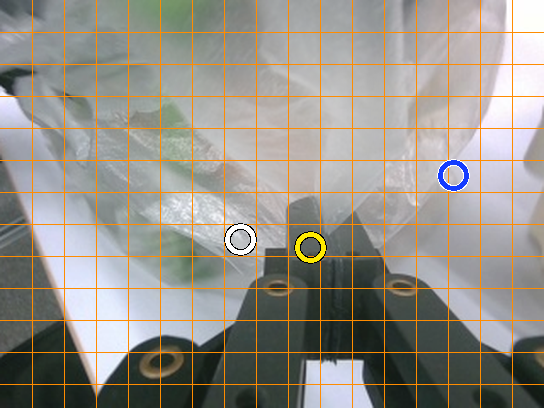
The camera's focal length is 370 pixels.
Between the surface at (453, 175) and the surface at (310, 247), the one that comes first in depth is the surface at (310, 247).
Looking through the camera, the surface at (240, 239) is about 14.7 centimetres away.
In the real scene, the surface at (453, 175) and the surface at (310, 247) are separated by 15.8 centimetres, point to point.
